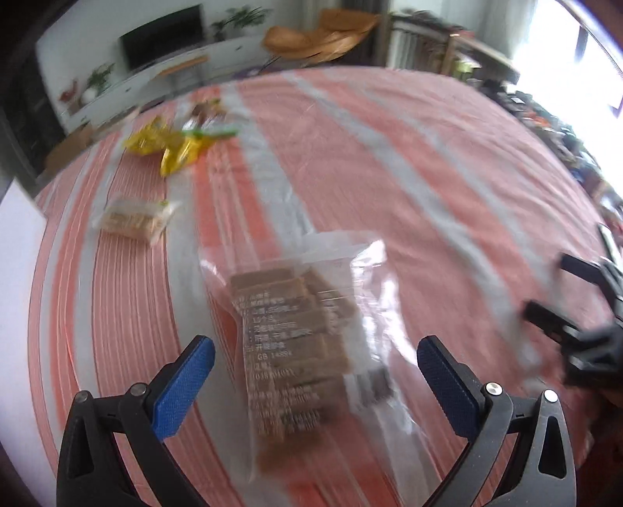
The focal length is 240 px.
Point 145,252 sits 15.6 centimeters from the camera.
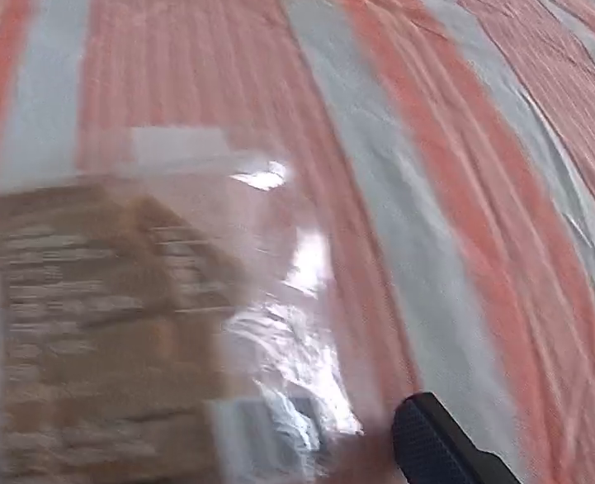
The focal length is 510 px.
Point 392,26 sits 22.1 centimeters from the camera.
